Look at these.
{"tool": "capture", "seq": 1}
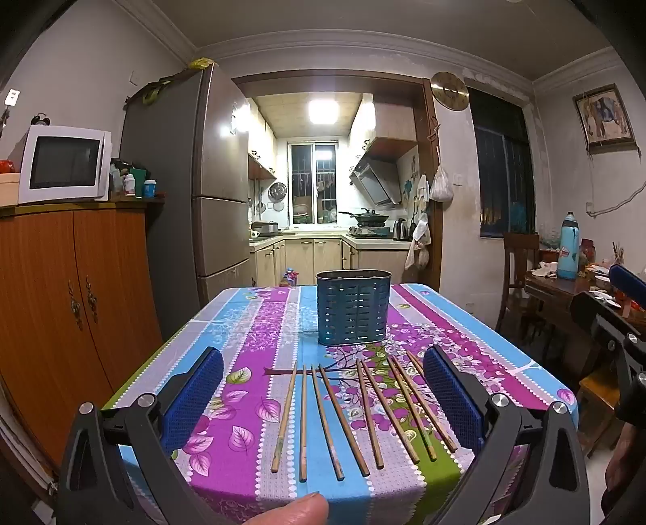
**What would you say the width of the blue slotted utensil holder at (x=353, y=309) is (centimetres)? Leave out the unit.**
14.1

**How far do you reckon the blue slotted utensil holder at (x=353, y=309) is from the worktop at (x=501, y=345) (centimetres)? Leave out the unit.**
34.5

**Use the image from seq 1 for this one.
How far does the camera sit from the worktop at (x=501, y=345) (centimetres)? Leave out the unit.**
42.4

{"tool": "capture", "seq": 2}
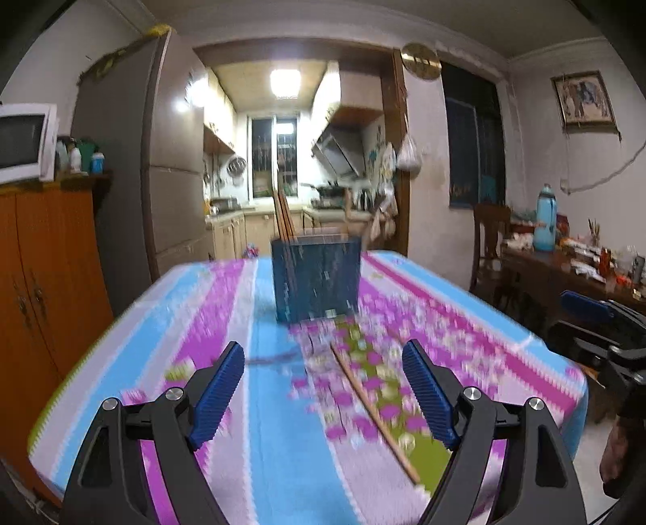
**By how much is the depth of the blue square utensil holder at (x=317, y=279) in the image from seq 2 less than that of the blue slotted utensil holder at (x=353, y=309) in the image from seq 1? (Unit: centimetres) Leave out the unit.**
8.8

